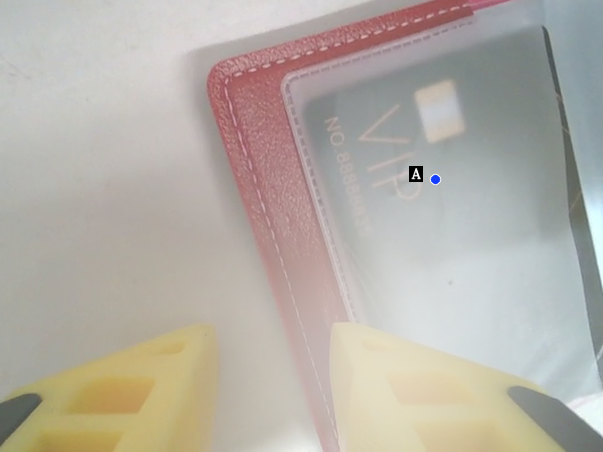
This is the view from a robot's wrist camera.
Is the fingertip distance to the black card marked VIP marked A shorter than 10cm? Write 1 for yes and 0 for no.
1
